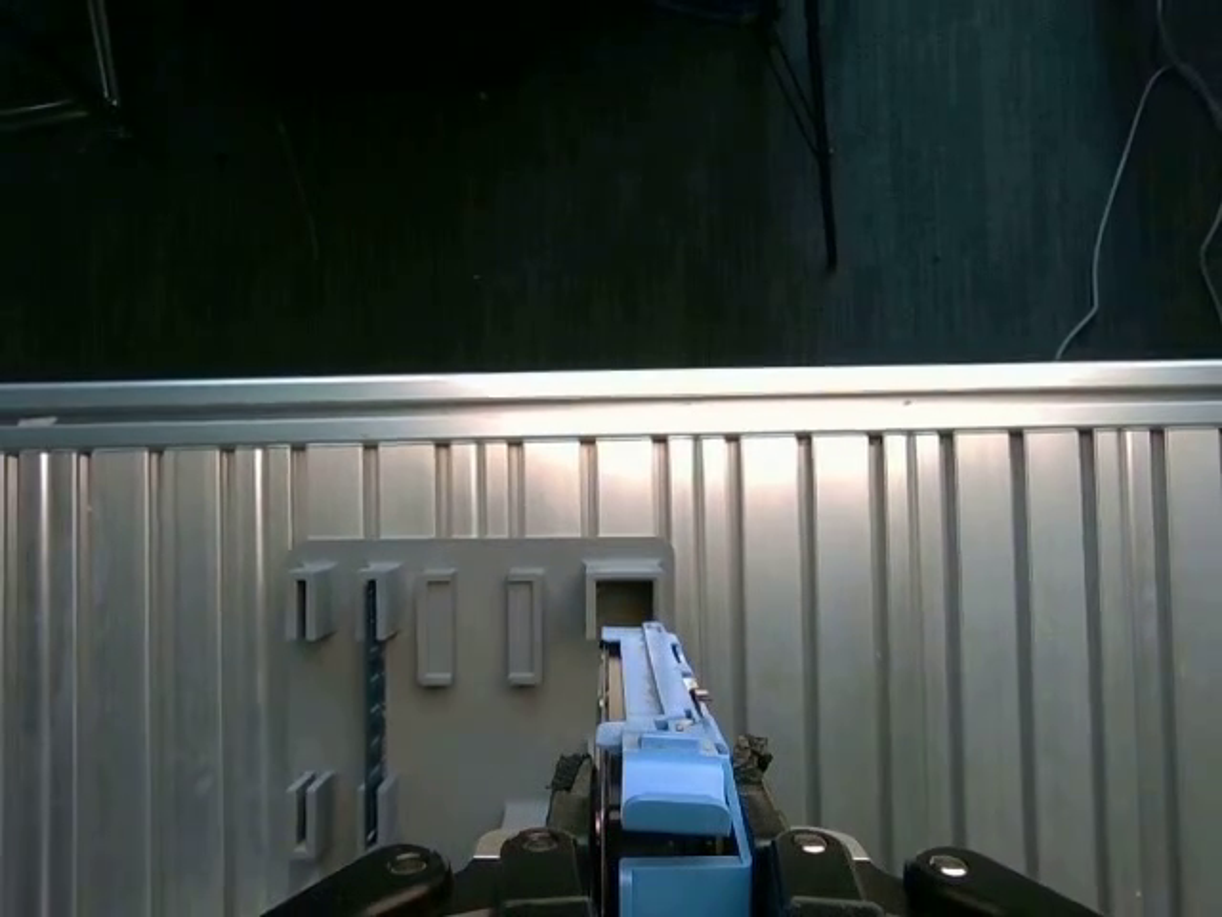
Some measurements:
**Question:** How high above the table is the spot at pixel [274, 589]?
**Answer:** It's 0.0 centimetres up.

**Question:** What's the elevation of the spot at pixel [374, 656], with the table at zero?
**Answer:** Its height is 2.5 centimetres.

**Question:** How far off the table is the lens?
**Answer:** It's 41.2 centimetres up.

